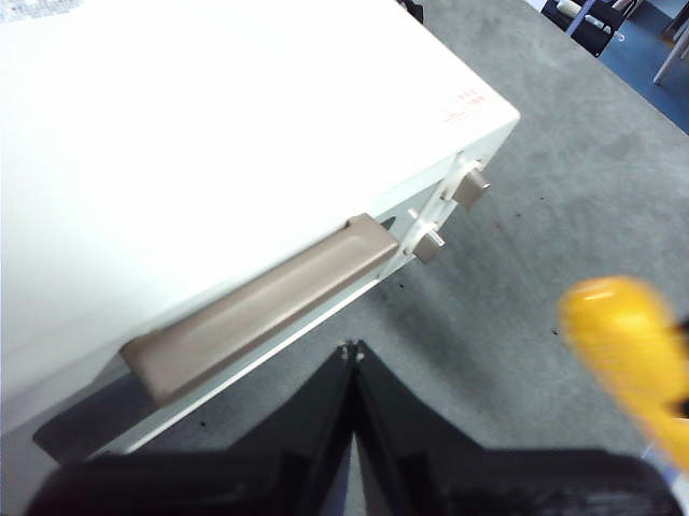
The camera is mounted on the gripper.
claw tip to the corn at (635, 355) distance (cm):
17.0
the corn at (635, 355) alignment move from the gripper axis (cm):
right: 13.1, down: 5.2
